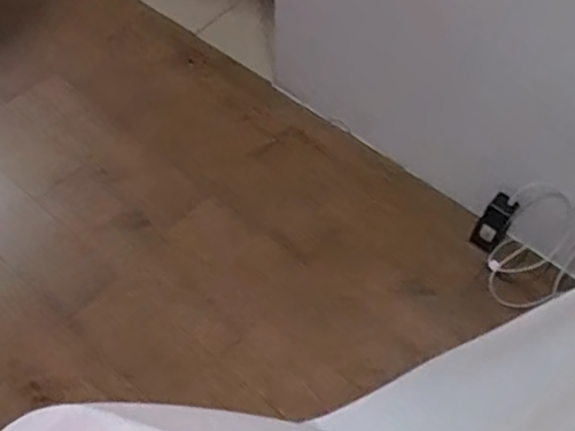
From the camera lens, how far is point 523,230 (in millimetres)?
1415

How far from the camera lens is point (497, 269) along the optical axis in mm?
1430

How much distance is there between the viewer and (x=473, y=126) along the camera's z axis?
1596mm

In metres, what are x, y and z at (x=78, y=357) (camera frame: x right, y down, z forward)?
(-0.435, 0.295, 1.377)

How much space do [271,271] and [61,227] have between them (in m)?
0.50

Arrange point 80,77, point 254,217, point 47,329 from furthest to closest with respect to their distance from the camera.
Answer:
point 80,77, point 254,217, point 47,329

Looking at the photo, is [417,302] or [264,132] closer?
[417,302]

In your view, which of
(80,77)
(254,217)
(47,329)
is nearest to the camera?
(47,329)

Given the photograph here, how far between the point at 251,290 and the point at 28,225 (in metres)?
0.55

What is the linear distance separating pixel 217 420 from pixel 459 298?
2.631ft

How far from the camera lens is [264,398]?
1347mm

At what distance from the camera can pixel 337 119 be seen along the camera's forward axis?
1.65m

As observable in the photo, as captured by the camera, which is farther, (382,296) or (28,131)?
(28,131)

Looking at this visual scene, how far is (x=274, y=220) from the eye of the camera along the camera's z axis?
1.56 meters

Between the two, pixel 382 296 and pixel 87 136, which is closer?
pixel 382 296

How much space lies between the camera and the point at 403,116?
1619mm

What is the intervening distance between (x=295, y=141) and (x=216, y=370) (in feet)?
2.02

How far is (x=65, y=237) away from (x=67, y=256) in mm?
44

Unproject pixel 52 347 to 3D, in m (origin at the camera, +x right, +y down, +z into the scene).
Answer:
(-0.494, 0.278, 1.388)

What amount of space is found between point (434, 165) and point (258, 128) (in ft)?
1.47

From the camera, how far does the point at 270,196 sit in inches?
63.06

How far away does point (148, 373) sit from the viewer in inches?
52.67

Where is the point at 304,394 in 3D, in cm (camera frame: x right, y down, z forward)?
(3.5, 36.8, 135.2)
